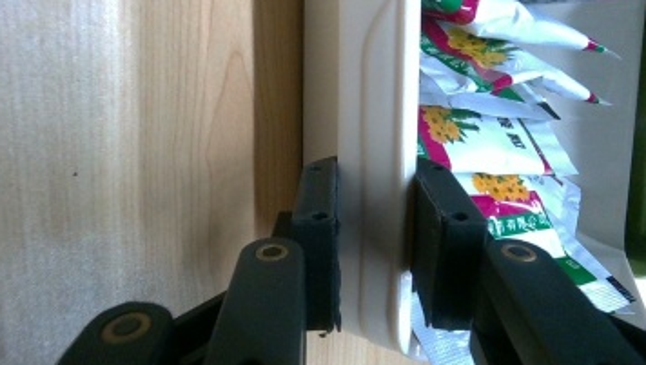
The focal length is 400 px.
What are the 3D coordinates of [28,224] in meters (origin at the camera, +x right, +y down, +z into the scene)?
(-0.056, 0.008, 0.076)

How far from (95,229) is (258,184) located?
0.179ft

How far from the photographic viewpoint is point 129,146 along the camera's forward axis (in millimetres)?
92

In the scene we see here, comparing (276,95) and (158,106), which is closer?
(158,106)

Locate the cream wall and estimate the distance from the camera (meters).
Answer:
(367,93), 0.089 meters

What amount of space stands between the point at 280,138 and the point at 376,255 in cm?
6.3

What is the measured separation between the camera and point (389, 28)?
3.32 inches

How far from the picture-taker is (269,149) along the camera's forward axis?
0.445 feet

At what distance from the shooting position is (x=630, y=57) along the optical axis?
7.06 inches

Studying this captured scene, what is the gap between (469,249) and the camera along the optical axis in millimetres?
72

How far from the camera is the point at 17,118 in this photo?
2.87 inches

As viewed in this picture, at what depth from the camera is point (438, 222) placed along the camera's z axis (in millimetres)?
73

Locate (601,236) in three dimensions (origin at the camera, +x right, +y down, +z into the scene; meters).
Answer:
(0.139, 0.027, 0.193)

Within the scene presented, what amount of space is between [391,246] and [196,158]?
0.058 meters

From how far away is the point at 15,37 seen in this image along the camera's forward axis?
0.072 m

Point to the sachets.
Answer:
(476,138)

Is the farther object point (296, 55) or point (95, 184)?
point (296, 55)

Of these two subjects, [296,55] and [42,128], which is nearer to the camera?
[42,128]

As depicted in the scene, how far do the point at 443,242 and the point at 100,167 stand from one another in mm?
73
